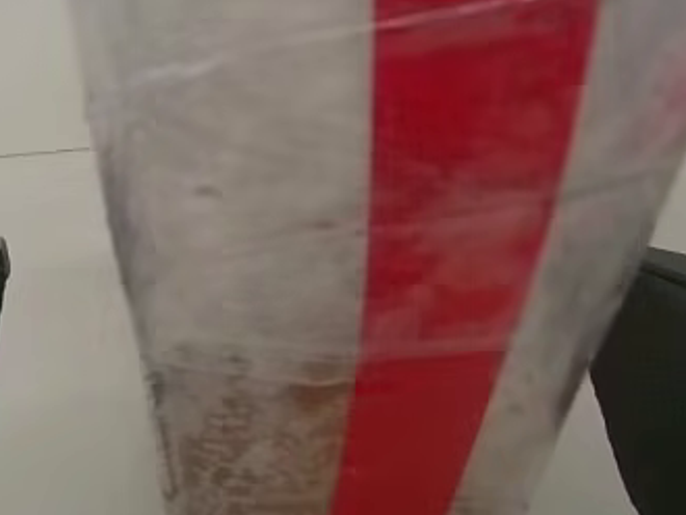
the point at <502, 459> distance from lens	9 cm
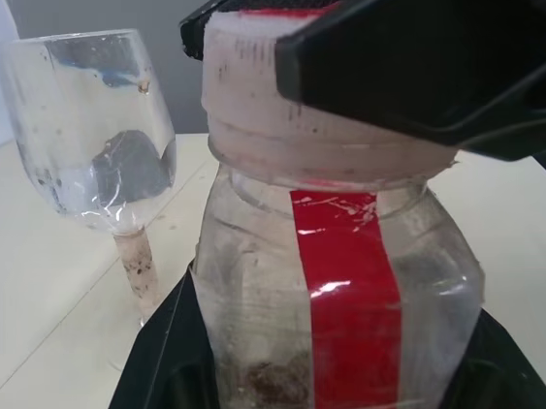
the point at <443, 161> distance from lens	6 cm
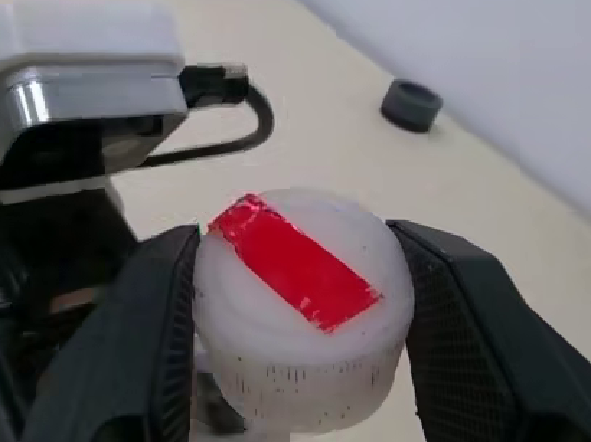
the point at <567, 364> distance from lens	7 cm
